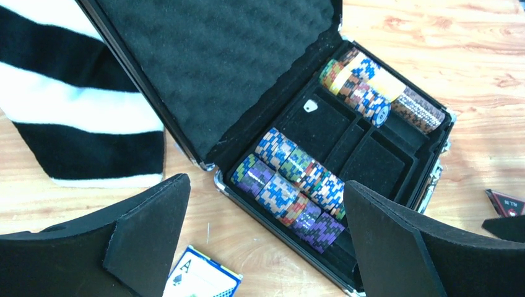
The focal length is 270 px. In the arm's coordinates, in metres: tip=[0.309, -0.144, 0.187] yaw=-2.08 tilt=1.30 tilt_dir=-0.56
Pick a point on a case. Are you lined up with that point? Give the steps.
Case: at (223, 59)
Spot straight below the gripper: (236, 228)
Offset right in the picture: about -0.034 m
Offset up in the picture: about 0.141 m
Picture right, in the arm's axes = (cos(yaw), sin(yaw)) = (cos(-2.08), sin(-2.08)) = (-0.487, -0.873)
Picture up, in the arm's axes = (-sin(yaw), cos(yaw)) = (0.873, -0.487)
Move = offset right * picture right + offset up * picture up = -0.034 * (-0.487, -0.873) + 0.141 * (0.873, -0.487) = (0.140, -0.039) m
Goal = tip + move = (0.309, -0.144) + (0.140, -0.039) = (0.449, -0.183) m
Length of the move = sqrt(0.140^2 + (-0.039)^2) = 0.145 m
Lined up (within 0.02 m)? 0.145 >= 0.02, so no
